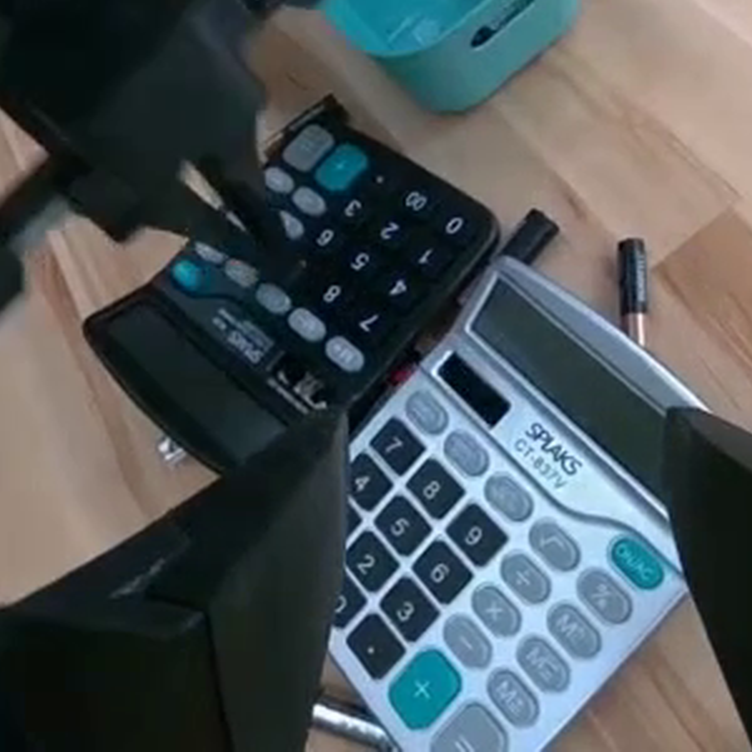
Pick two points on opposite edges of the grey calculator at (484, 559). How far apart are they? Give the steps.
Real size ≈ 14.2 cm
Endpoints: (370, 702), (647, 356)
Apparent size = √((647 - 370)² + (702 - 356)²) = 443 px
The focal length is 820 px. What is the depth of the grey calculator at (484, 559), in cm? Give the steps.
Distance = focal length × real size / apparent size = 820 × 14.2 / 443 = 26.3 cm
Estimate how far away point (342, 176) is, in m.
0.348
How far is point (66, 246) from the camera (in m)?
0.419
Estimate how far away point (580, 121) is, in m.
0.336
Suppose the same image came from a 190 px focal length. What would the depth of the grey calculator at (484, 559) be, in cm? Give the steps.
Distance = focal length × real size / apparent size = 190 × 14.2 / 443 = 6.1 cm
